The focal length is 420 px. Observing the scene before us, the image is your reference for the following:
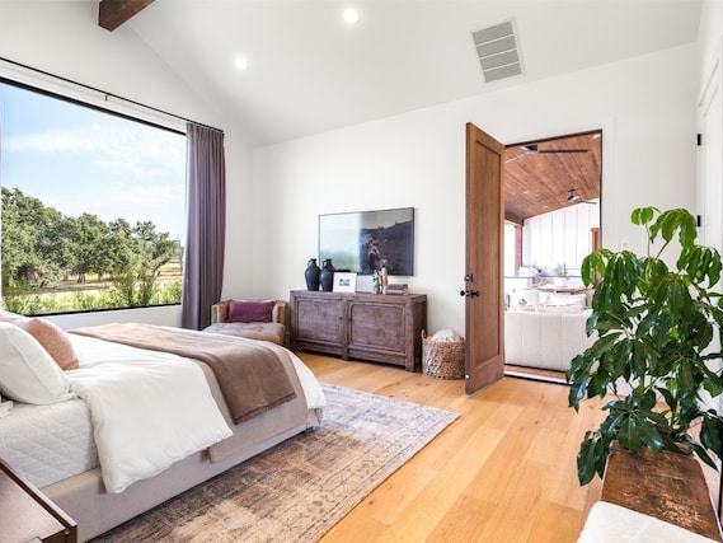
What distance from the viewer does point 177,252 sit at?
4.82 meters

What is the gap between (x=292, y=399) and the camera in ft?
7.85

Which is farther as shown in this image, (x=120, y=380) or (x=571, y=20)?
(x=571, y=20)

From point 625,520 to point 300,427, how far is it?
5.73 feet

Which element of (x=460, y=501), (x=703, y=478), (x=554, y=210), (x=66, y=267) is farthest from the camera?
(x=554, y=210)

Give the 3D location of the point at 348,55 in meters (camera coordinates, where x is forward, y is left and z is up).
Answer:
(4.02, 0.13, 2.06)

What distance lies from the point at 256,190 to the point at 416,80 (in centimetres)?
264

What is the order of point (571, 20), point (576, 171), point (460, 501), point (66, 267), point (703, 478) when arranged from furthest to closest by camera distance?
point (576, 171) → point (66, 267) → point (571, 20) → point (460, 501) → point (703, 478)

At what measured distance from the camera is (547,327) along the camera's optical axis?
4177mm

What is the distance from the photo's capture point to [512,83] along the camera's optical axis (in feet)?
12.9

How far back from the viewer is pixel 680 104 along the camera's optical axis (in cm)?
330

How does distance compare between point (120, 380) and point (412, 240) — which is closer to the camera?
point (120, 380)

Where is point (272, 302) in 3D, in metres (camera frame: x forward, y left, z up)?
(4.96, 1.06, -0.36)

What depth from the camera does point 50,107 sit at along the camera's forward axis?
12.2 feet

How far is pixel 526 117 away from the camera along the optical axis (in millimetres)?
3916

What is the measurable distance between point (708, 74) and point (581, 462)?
2.68 meters

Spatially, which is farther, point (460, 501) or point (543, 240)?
point (543, 240)

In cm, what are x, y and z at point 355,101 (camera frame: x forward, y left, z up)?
(457, 7, 185)

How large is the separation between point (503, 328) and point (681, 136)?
2.05 m

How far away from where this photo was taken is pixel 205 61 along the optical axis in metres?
4.51

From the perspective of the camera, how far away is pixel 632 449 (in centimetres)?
156

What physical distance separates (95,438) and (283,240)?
4.11 metres

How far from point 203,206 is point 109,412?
144 inches
